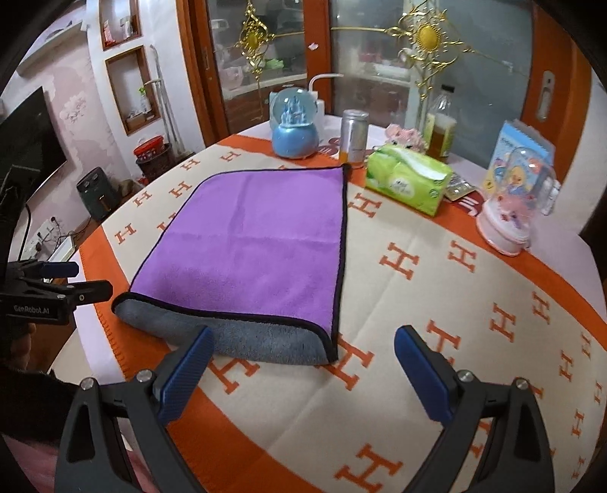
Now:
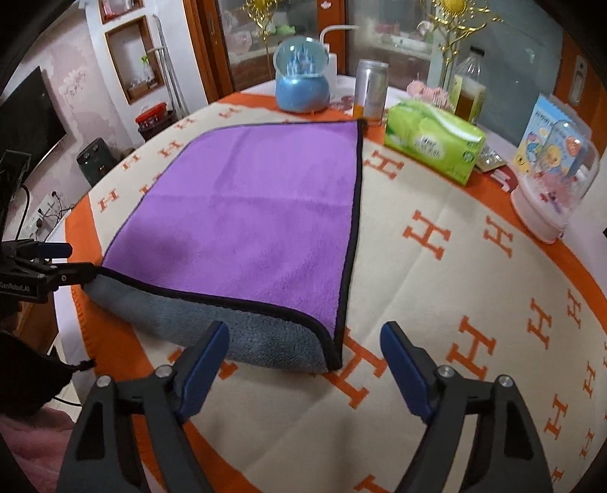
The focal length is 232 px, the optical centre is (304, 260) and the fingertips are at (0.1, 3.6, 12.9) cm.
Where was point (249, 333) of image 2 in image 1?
[270, 338]
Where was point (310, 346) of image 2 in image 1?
[314, 345]
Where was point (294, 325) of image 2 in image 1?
[303, 330]
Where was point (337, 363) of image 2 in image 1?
[335, 357]
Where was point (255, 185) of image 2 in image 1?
[262, 227]
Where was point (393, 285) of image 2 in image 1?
[373, 300]
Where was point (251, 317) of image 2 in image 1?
[271, 327]
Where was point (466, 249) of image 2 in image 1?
[433, 269]
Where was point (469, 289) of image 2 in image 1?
[434, 300]
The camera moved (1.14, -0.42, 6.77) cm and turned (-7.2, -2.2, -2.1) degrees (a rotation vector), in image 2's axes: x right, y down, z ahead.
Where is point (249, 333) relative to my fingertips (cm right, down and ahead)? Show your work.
Match in image 1: (270, 338)
Lens distortion: small
Corrected for the turn = (270, 338) rotated by (7.2, 2.2, 2.1) degrees = (278, 305)
Disparity in x = 278 - 249 = 29 px
Pixels from centre = 278 - 304 = -26 px
Depth = (focal length * move right - pixels from centre * move ahead) / disparity = (232 * 1.14 - (-26) * 6.77) / 29 = (264.48 - (-176.02)) / 29 = 440.5 / 29 = 15.2 cm
Right of the camera ~ -3.8 cm
Down from the camera ~ 5.1 cm
Offset = (right, down, depth) - fingertips = (-3.8, 5.1, 15.2) - (0.1, 3.6, 12.9) = (-3.9, 1.5, 2.3) cm
Is that point where the fingertips would close? no
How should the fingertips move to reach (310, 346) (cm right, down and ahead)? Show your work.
Match in image 1: (314, 345)
Lens distortion: small
Corrected for the turn = (314, 345) rotated by (7.2, 2.2, 2.1) degrees = (320, 314)
Disparity in y = 314 - 346 = -32 px
Pixels from centre = 314 - 260 = 54 px
Depth = (focal length * move down - pixels from centre * move ahead) / disparity = (232 * (-0.42) - 54 * 6.77) / (-32) = (-97.44 - 365.58) / (-32) = -463.02 / (-32) = 14.5 cm
Right of the camera ~ 0.4 cm
Down from the camera ~ 5.6 cm
Offset = (right, down, depth) - fingertips = (0.4, 5.6, 14.5) - (0.1, 3.6, 12.9) = (0.3, 2.0, 1.6) cm
Is that point where the fingertips would close? no
